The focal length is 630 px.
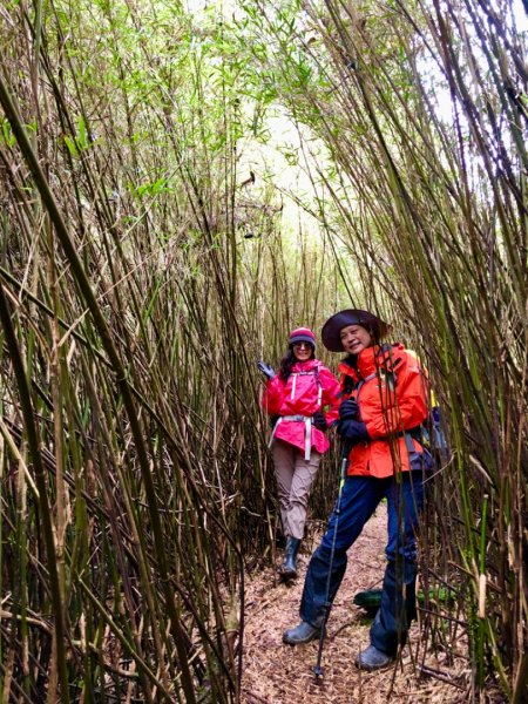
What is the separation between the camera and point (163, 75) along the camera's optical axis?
2.09 metres

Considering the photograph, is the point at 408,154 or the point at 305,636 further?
the point at 305,636

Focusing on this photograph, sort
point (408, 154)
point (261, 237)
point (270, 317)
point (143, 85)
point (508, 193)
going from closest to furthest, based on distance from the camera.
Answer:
1. point (508, 193)
2. point (408, 154)
3. point (143, 85)
4. point (261, 237)
5. point (270, 317)

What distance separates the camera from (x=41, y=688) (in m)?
1.49

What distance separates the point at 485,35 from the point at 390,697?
74.6 inches

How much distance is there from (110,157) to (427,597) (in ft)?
5.41

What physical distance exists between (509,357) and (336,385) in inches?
94.9

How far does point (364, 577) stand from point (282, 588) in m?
0.48

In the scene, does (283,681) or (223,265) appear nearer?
(283,681)

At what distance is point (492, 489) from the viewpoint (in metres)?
1.32

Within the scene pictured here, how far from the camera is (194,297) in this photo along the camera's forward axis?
254 cm

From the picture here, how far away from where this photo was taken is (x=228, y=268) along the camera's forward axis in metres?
2.66

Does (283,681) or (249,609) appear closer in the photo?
(283,681)

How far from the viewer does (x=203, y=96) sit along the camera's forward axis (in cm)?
232

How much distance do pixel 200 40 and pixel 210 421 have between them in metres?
1.50

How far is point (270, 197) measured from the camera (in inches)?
146

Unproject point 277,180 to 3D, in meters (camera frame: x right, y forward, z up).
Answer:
(0.09, 4.07, 1.11)

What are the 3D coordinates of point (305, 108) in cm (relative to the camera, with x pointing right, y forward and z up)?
(12, 177, 69)

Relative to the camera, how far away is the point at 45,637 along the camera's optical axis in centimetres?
149

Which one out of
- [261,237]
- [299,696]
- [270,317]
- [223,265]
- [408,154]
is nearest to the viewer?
[408,154]

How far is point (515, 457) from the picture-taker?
46.1 inches

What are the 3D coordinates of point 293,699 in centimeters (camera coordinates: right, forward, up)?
(11, 222, -123)

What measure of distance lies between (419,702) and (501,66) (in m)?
1.85
